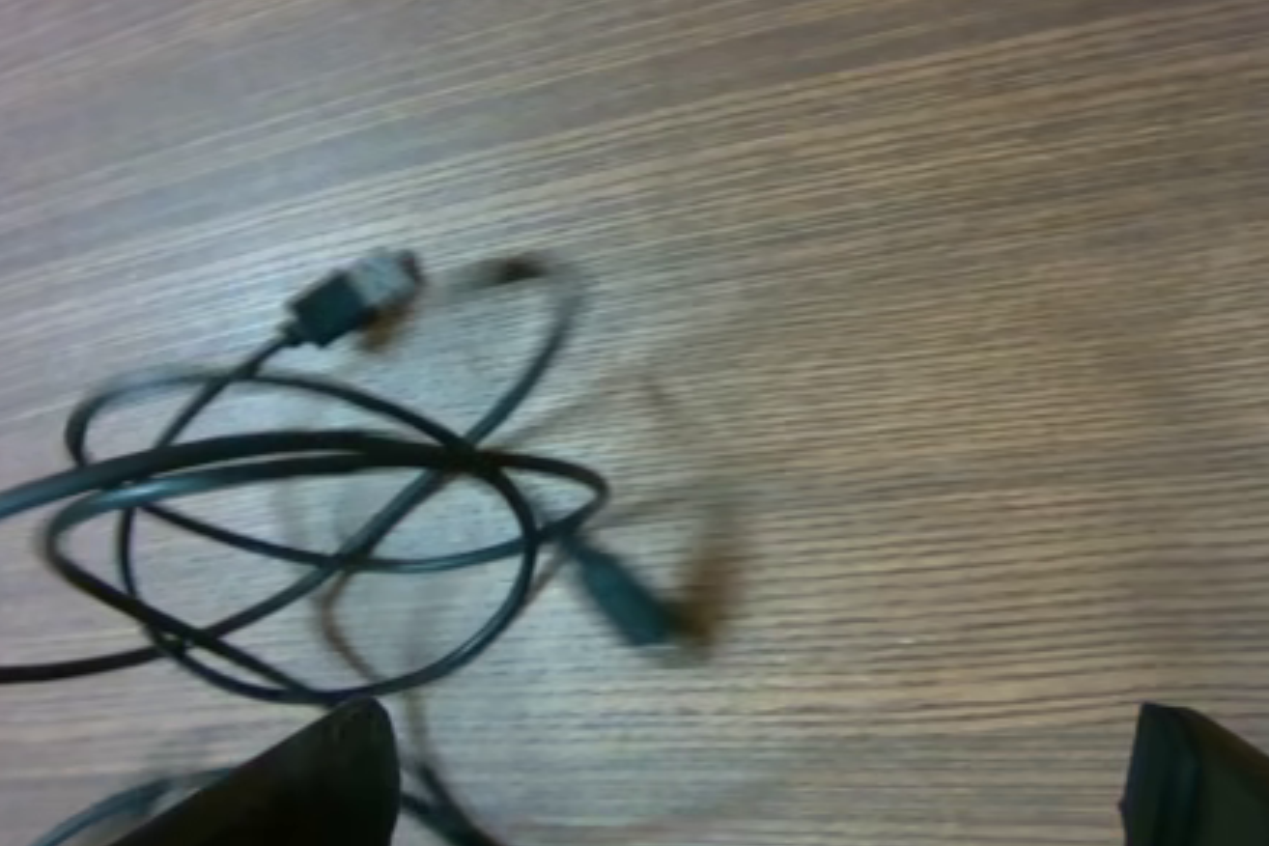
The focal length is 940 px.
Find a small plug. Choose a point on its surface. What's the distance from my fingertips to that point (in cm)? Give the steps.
Where the fingertips would meet: at (774, 750), depth ≈ 9.5 cm
Small plug: at (363, 294), depth ≈ 25.2 cm
Ahead = object depth - fingertip depth = 25.2 - 9.5 = 15.7 cm
Right of the fingertips ≈ -11.1 cm
Down from the fingertips ≈ -6.5 cm
Distance = sqrt(ahead^2 + right^2 + down^2) = sqrt(15.7^2 + (-11.1)^2 + (-6.5)^2) = 20.3 cm
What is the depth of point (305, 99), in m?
0.264
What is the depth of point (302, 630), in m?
0.250
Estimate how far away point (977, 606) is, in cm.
20.4
